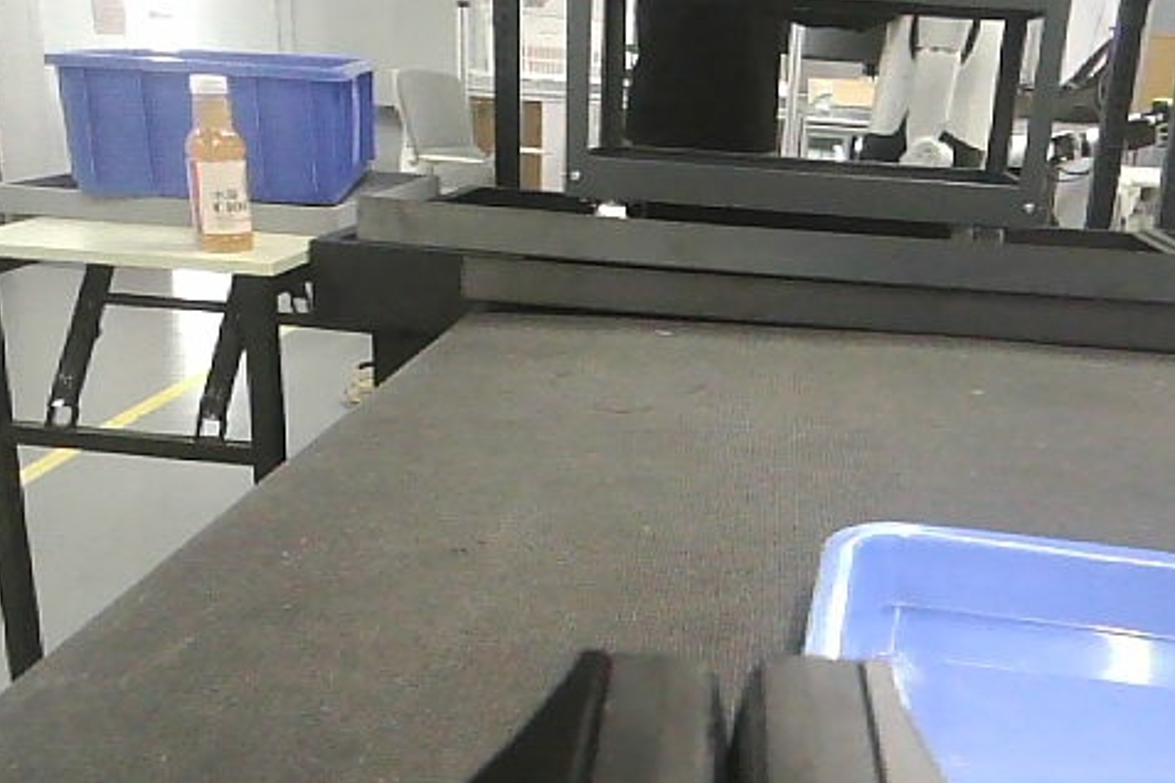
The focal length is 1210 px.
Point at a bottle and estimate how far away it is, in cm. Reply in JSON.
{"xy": [220, 163], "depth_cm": 145.0}
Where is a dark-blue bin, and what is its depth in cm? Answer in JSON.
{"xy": [291, 124], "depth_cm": 155.2}
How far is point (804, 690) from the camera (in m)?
0.105
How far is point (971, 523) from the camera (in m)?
0.628
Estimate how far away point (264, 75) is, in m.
1.526
